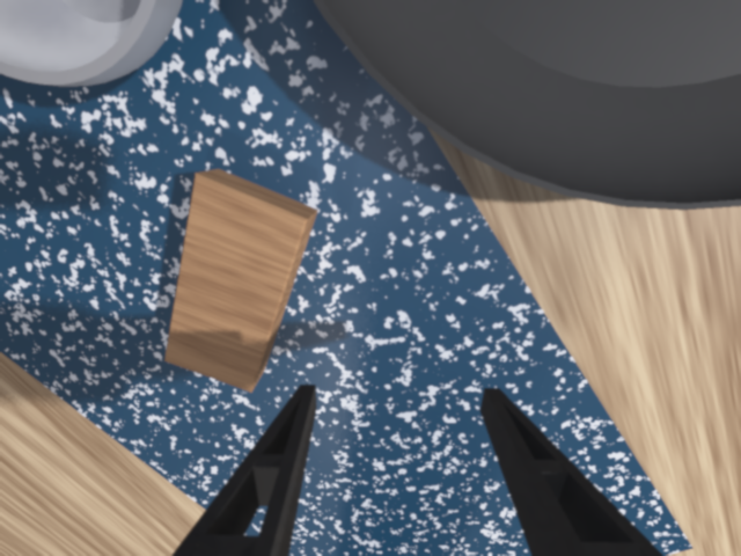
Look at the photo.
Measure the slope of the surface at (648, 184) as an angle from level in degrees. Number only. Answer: 50
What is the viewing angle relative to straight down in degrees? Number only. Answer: 24
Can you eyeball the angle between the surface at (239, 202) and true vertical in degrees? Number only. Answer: 89
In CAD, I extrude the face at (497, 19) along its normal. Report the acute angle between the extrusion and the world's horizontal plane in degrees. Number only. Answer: 90
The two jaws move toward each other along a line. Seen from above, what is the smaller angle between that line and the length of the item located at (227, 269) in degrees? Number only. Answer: 69
